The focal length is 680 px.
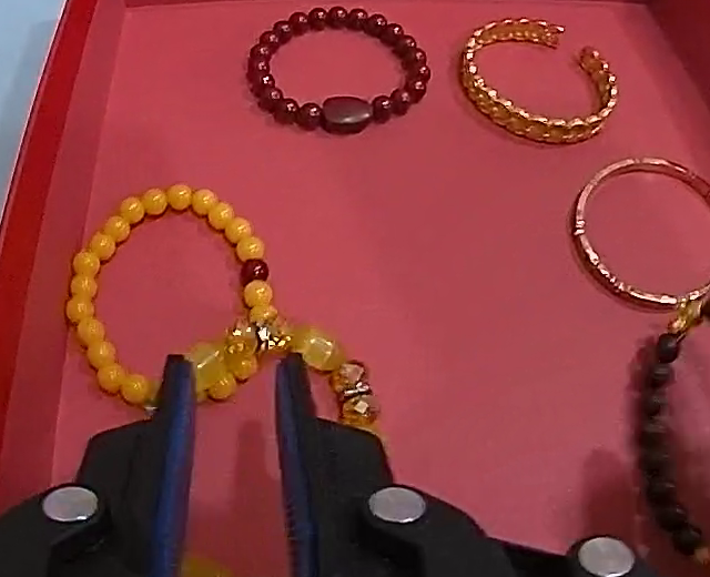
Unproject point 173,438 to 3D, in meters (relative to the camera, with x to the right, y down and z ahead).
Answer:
(-0.024, 0.021, 0.090)

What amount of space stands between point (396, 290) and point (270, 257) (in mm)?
37

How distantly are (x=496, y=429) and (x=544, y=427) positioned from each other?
1.3 cm

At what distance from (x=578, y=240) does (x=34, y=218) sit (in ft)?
0.507

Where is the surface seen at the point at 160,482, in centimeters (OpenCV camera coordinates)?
(-2.4, 2.5, 8.1)

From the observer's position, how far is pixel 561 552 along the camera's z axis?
0.516ft

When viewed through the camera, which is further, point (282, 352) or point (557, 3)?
point (557, 3)

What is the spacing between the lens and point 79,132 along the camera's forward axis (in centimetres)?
18.8

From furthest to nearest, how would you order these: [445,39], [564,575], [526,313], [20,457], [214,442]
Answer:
1. [445,39]
2. [526,313]
3. [214,442]
4. [20,457]
5. [564,575]

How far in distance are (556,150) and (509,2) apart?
0.080 meters

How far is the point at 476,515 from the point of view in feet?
0.527

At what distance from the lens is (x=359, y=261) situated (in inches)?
7.68

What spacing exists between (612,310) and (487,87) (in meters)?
0.085

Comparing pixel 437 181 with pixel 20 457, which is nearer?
pixel 20 457

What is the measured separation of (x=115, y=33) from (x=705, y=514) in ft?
0.821

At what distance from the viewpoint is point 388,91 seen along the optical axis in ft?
0.755

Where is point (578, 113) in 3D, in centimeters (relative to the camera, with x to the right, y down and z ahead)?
(8.2, -6.0, 23.2)

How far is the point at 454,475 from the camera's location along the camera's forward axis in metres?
0.165

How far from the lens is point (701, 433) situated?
17.4 cm

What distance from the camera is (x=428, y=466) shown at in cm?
16.6

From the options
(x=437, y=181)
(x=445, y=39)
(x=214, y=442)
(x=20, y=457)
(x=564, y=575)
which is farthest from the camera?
(x=445, y=39)

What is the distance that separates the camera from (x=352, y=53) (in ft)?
0.782

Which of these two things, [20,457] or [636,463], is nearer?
[20,457]
